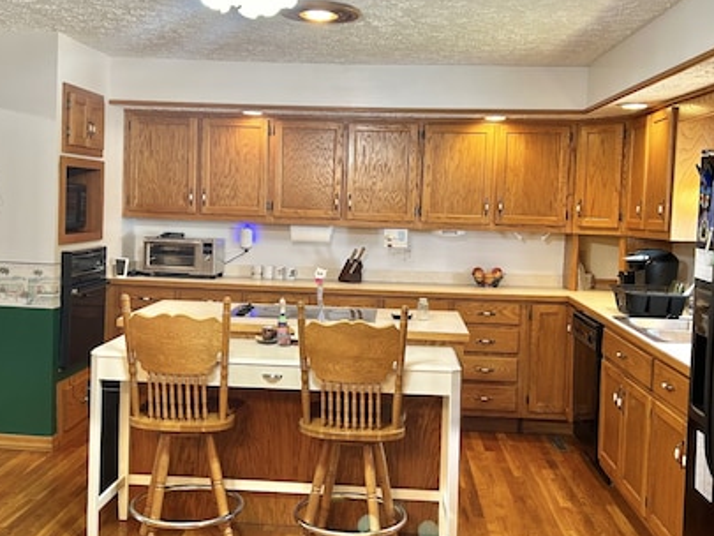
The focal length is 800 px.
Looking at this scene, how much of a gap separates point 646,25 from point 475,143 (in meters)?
1.72

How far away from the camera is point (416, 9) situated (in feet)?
12.4

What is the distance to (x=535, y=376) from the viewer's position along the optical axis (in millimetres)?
5369

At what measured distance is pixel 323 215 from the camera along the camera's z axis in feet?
18.5

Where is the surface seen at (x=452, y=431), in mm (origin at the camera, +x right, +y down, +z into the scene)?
(380, 653, 3261)

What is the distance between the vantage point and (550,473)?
4.65 m

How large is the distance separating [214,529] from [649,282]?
279 cm

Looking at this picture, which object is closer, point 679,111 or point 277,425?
point 277,425

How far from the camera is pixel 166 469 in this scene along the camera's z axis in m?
3.35

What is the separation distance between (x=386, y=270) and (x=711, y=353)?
3.73 metres

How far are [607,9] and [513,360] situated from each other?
8.02 feet

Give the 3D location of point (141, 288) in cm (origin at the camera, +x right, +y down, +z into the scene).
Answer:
(-146, 14, 539)

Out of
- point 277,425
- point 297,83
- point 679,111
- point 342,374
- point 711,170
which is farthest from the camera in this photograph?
point 297,83

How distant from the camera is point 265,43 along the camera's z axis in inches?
184

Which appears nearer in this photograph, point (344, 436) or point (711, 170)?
point (711, 170)

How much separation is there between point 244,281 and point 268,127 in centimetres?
108

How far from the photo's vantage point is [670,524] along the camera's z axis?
10.9ft

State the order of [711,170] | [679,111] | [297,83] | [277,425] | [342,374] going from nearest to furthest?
[711,170] < [342,374] < [277,425] < [679,111] < [297,83]

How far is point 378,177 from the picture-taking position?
561 cm

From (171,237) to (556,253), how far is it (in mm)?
2778

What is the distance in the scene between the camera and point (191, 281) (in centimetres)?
543

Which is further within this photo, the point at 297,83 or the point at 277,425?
the point at 297,83

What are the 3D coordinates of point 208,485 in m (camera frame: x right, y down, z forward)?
(-0.66, 0.97, 3.59)
